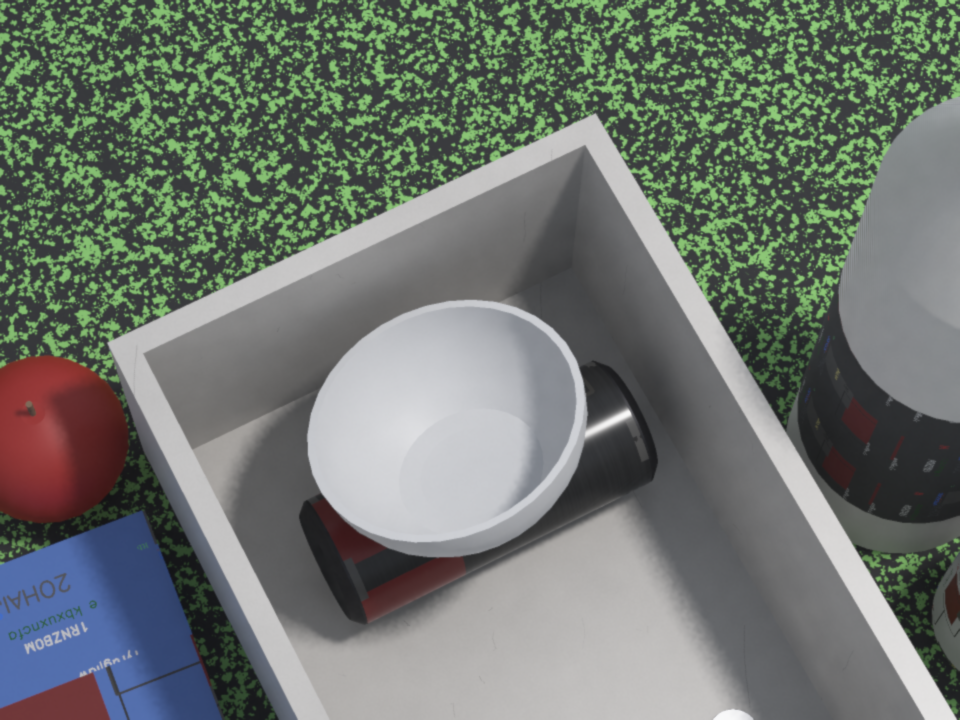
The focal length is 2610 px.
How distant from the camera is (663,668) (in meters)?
1.02

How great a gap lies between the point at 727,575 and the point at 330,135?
0.25 m

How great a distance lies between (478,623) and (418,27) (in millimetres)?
266

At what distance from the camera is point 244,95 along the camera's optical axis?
1109 mm

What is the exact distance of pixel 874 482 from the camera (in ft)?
3.19

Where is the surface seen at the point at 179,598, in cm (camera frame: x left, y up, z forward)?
(11.9, -9.4, 103.0)

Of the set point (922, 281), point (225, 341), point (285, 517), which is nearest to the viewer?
point (922, 281)

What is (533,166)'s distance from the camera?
3.172 ft

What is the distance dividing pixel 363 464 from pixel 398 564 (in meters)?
0.04

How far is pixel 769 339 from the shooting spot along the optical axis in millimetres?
1072

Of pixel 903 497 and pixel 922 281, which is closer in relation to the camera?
pixel 922 281

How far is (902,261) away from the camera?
826mm

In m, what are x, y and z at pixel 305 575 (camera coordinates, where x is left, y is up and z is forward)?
(0.069, -0.085, 1.031)

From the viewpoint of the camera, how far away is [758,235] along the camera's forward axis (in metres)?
1.09

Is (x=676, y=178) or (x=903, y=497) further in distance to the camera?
(x=676, y=178)

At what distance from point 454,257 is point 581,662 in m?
0.17

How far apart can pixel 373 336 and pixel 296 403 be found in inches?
3.44

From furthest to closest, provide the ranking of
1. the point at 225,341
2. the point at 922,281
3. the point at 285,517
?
the point at 285,517 > the point at 225,341 > the point at 922,281

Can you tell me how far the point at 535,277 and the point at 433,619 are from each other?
0.486 feet

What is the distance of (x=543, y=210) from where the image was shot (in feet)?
3.31

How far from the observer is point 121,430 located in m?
1.01

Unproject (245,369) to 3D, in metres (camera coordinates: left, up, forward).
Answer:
(0.090, -0.004, 1.001)
